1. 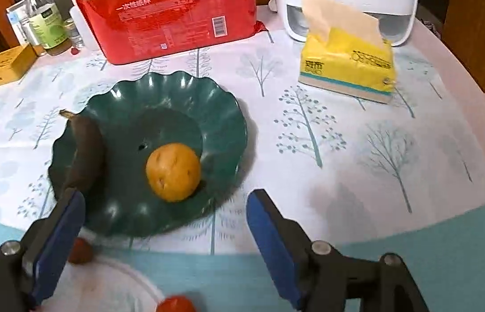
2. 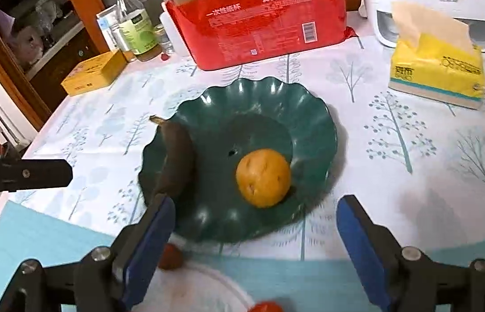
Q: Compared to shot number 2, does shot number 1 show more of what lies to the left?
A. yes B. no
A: B
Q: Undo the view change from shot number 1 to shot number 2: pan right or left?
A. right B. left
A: A
